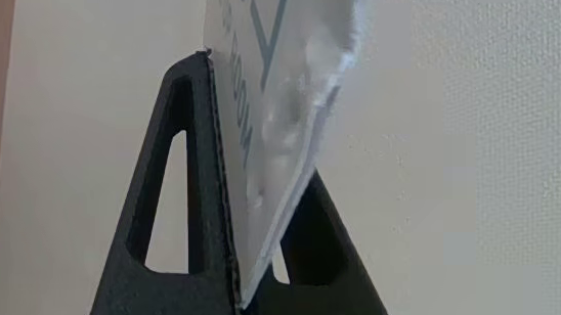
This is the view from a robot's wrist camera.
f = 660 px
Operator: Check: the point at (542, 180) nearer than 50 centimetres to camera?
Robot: yes
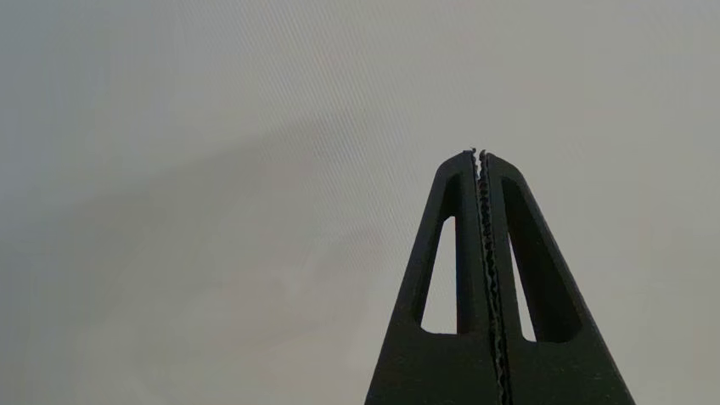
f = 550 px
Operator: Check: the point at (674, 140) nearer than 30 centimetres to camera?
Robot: yes
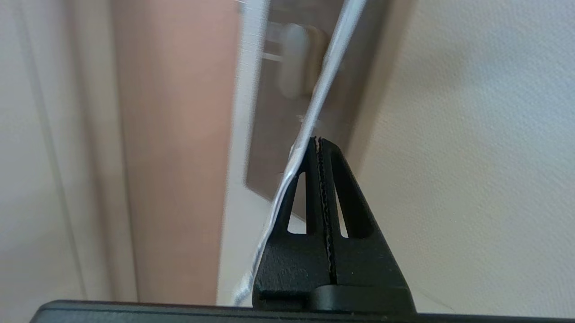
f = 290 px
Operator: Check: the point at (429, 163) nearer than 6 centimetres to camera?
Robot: no
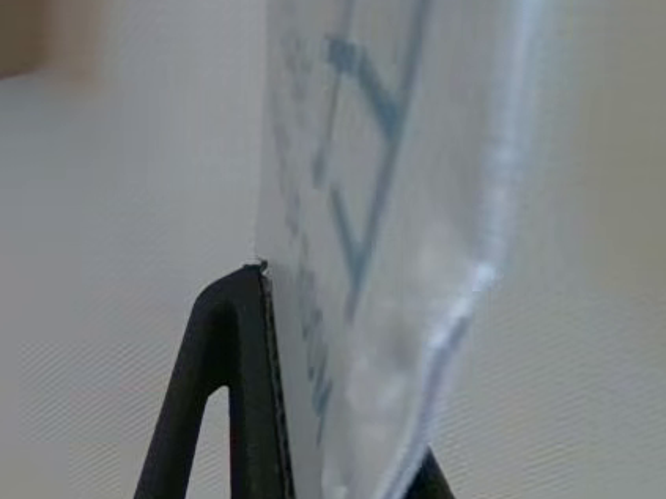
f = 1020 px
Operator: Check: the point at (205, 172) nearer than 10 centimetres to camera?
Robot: no
